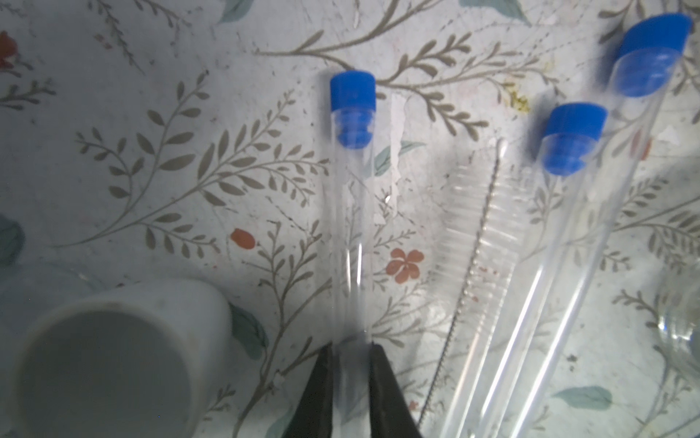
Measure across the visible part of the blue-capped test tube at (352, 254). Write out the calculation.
Actual span ≈ 1.5 cm
Opposite edges: (333, 254), (371, 254)
Apparent span = 371 - 333 = 38 px
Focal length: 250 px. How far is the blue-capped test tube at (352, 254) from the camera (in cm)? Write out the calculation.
Depth = focal length * actual span / apparent span = 250 * 1.5 / 38 = 9.9 cm
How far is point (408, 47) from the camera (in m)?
0.089
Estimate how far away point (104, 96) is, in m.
0.087
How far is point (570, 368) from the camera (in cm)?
10.2
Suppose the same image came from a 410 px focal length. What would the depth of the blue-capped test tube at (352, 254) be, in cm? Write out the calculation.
Depth = focal length * actual span / apparent span = 410 * 1.5 / 38 = 16.2 cm
